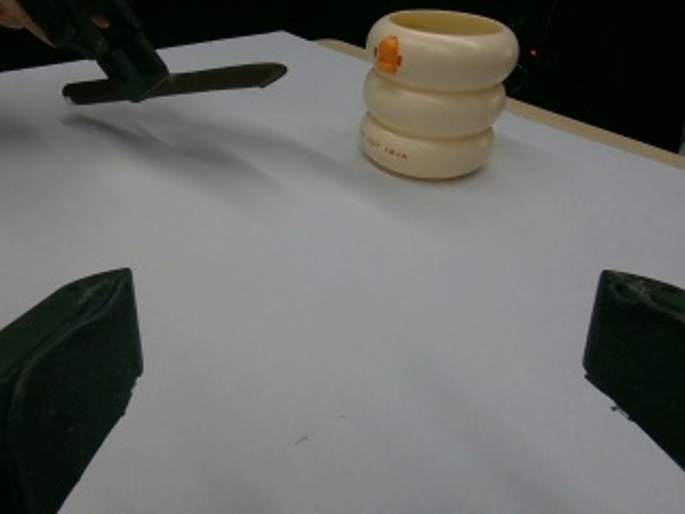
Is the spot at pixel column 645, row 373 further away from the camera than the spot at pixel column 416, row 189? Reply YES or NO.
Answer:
NO
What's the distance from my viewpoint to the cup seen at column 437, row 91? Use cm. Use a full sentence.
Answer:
In this image, the depth of the cup seen at column 437, row 91 is roughly 30.4 centimeters.
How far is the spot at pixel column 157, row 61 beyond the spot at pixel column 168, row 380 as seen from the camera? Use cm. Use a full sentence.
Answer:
Taking the spot at pixel column 168, row 380 as the reference, the spot at pixel column 157, row 61 is farther away by 14.7 centimeters.
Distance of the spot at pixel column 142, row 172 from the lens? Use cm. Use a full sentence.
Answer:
Along the camera's viewing axis, the spot at pixel column 142, row 172 is 33.6 centimeters out.
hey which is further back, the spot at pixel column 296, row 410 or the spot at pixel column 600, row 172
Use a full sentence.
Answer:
Of the spot at pixel column 296, row 410 and the spot at pixel column 600, row 172, the camera is farther from the spot at pixel column 600, row 172.
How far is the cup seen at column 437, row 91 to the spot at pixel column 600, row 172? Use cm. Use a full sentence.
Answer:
The spot at pixel column 600, row 172 lies at a distance from the cup seen at column 437, row 91 of about 16.3 centimeters.
